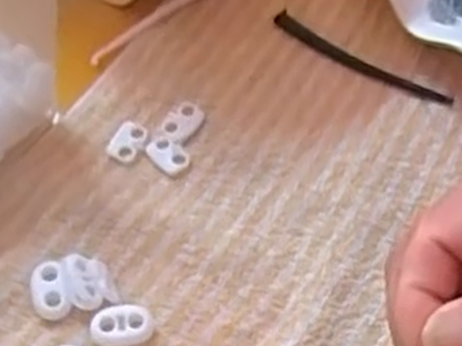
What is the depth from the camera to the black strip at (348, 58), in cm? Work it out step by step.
Edges: (273, 16), (448, 107)
Physical size parallel to the image plane ≈ 8.6 cm
Apparent size = √((448 − 273)² + (107 − 16)²) = 197 px
Focal length ≈ 920 px
Distance from the camera = focal length × physical size ÷ apparent size = 920 × 8.6 ÷ 197 = 40.2 cm
